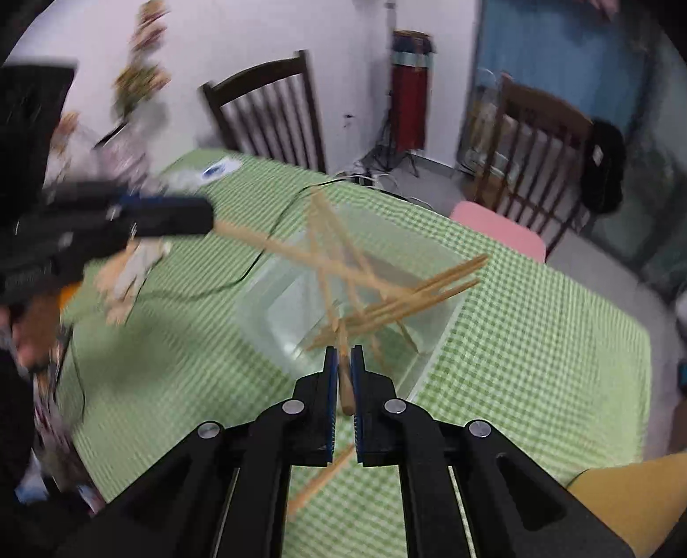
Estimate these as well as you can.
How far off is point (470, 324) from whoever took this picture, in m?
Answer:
Roughly 0.340 m.
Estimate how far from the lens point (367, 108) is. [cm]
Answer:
Its depth is about 144.4 cm.
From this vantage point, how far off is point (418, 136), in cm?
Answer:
It's about 140.7 cm away.
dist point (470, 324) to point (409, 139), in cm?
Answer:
Approximately 141.9 cm.
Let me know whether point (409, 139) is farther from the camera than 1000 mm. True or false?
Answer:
True.
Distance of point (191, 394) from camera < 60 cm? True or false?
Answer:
True.
